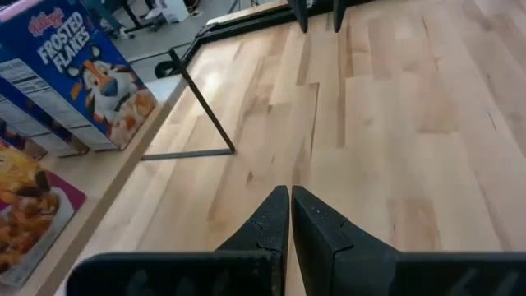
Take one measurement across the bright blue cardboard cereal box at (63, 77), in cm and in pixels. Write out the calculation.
Actual size ≈ 8.1 cm
Edge pixels: (40, 106), (101, 31)
Apparent size = √((101 - 40)² + (106 - 31)²) = 97 px
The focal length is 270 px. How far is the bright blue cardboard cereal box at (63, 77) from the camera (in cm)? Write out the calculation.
Distance from the camera = focal length × actual size / apparent size = 270 × 8.1 / 97 = 22.5 cm
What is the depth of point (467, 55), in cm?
39.9
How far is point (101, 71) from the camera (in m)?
0.231
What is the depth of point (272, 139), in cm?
41.4
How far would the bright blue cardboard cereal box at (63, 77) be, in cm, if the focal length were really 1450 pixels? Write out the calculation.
Distance from the camera = focal length × actual size / apparent size = 1450 × 8.1 / 97 = 121.1 cm
